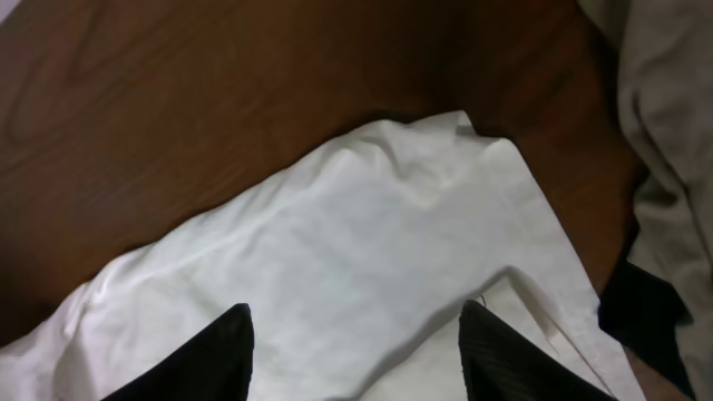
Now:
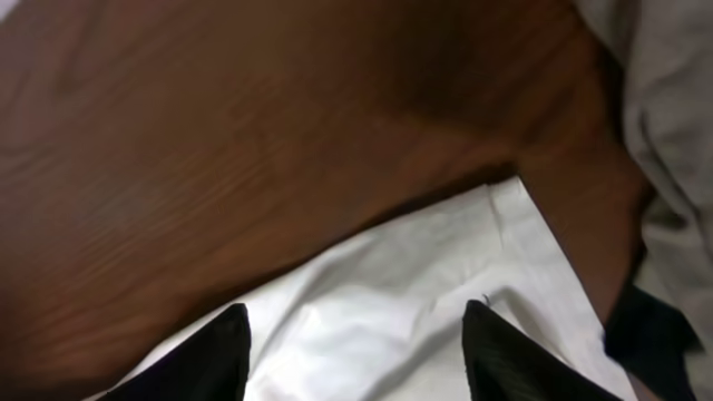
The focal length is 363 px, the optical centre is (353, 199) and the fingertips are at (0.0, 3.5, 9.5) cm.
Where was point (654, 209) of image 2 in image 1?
[646, 188]
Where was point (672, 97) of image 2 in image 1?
[663, 77]
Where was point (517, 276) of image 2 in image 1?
[518, 255]
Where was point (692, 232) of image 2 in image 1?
[681, 207]
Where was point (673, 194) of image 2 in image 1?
[664, 172]
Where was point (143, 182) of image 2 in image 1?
[150, 171]
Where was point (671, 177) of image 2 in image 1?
[661, 156]
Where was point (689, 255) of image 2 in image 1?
[678, 230]
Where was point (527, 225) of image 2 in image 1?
[530, 204]
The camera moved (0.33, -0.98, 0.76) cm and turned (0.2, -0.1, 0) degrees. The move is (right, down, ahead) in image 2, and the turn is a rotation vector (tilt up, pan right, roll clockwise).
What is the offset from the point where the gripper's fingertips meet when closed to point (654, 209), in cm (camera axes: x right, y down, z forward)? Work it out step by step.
Match in image 1: (646, 188)
Lens distortion: small
Without the rotation = (646, 188) rotated by (-0.2, 0.1, 0) degrees = (647, 189)
Parallax in y = 189 − 209 = -20 px
Pixels from centre = 189 − 199 = -10 px
Depth = (focal length × move down − pixels from centre × move ahead) ÷ parallax = (363 × (-0.98) − (-10) × 0.76) ÷ (-20) = (-355.74 − (-7.6)) ÷ (-20) = -348.14 ÷ (-20) = 17.4 cm
Right of the camera ≈ 14.7 cm
Down from the camera ≈ 0.5 cm
Offset = (right, down, depth) − fingertips = (14.7, 0.5, 17.4) − (0.0, 3.5, 9.5) = (14.7, -3.0, 7.9) cm
Between the fingers? no
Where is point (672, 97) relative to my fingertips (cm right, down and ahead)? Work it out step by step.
Match in image 1: (663, 77)
Lens distortion: small
Without the rotation = (663, 77) rotated by (-0.2, 0.1, 0) degrees = (664, 78)
Parallax in y = 78 − 97 = -19 px
Pixels from centre = 78 − 199 = -121 px
Depth = (focal length × move down − pixels from centre × move ahead) ÷ parallax = (363 × (-0.98) − (-121) × 0.76) ÷ (-19) = (-355.74 − (-91.96)) ÷ (-19) = -263.78 ÷ (-19) = 13.9 cm
Right of the camera ≈ 12.4 cm
Down from the camera ≈ -3.9 cm
Offset = (right, down, depth) − fingertips = (12.4, -3.9, 13.9) − (0.0, 3.5, 9.5) = (12.4, -7.4, 4.4) cm
Between the fingers? no
